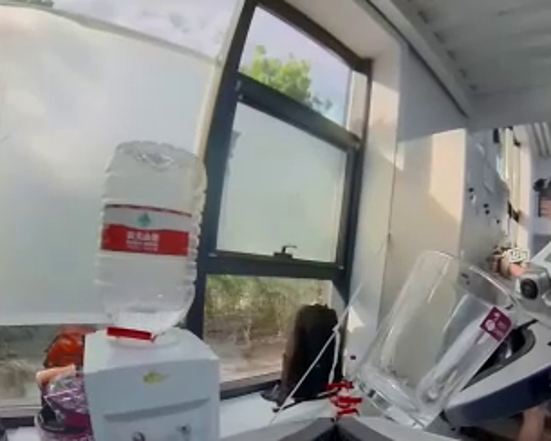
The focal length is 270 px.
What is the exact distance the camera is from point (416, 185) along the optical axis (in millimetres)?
1384

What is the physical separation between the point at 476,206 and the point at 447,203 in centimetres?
20.2

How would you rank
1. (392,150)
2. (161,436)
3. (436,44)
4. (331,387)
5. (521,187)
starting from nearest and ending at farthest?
(161,436)
(331,387)
(392,150)
(436,44)
(521,187)

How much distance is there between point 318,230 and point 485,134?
2.713 m

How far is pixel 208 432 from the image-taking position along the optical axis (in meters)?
0.580

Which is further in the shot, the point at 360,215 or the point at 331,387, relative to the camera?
the point at 360,215

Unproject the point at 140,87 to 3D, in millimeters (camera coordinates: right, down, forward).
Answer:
(-609, -596, 1176)

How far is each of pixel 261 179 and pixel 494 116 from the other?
2.425 metres

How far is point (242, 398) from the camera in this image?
1193mm

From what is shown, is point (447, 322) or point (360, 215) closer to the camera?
point (447, 322)

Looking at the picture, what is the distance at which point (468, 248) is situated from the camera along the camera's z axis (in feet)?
3.802

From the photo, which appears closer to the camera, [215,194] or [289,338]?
[215,194]

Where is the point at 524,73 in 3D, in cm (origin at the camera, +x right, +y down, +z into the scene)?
(207.4, -145.1, 171.7)

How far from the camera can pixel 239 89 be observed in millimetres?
1345

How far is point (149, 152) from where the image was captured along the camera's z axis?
2.066 feet

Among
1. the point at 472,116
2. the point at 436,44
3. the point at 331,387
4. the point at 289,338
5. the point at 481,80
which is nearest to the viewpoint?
the point at 331,387

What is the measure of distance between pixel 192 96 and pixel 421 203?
1.264 m

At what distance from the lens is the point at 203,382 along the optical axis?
583mm

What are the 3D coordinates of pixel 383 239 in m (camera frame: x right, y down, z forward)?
(0.618, 0.097, 1.483)

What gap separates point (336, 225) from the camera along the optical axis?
5.579ft

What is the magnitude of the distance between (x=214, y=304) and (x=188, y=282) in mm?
743

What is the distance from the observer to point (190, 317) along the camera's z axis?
1116mm

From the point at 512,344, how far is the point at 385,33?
2.105 m
